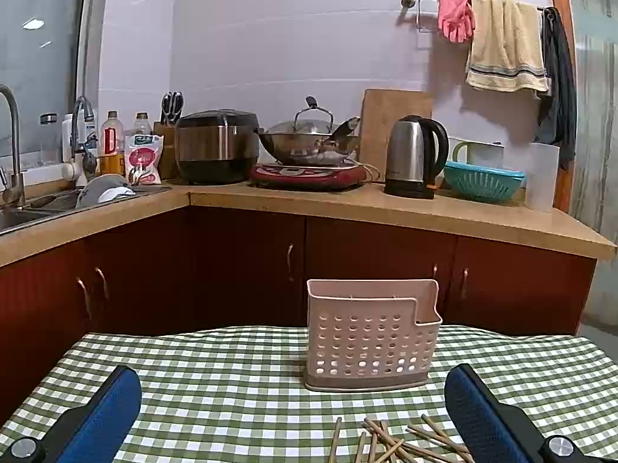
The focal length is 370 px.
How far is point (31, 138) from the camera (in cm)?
109.2
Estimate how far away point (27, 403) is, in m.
0.398
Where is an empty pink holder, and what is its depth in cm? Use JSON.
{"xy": [372, 338], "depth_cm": 46.2}
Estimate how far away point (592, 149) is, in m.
1.158
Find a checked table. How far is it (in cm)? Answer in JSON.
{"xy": [199, 419], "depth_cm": 42.5}
